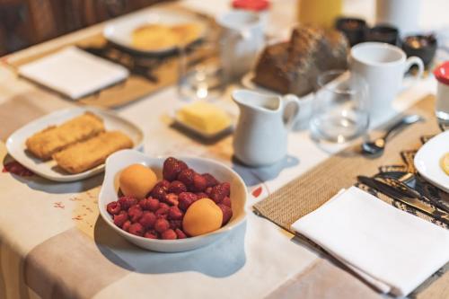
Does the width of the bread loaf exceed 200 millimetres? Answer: No
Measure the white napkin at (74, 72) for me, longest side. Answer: 177 millimetres
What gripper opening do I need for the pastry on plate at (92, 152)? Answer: 36 millimetres
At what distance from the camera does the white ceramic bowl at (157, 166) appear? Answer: 1112 millimetres
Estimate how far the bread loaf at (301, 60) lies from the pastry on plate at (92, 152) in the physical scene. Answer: 357 millimetres
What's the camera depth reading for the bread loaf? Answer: 1296 millimetres
